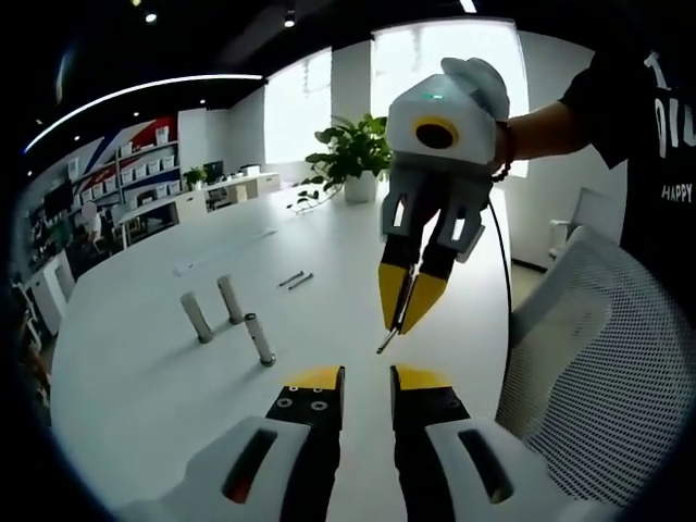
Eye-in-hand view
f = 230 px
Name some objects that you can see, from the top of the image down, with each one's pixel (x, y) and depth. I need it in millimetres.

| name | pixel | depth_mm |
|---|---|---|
| green potted plant | [357, 153] | 772 |
| black computer monitor | [214, 171] | 2840 |
| green potted plant | [195, 177] | 2380 |
| white desk | [190, 204] | 2116 |
| gray metal cylinder | [236, 317] | 270 |
| gray metal cylinder | [204, 333] | 233 |
| gray metal cylinder | [268, 358] | 214 |

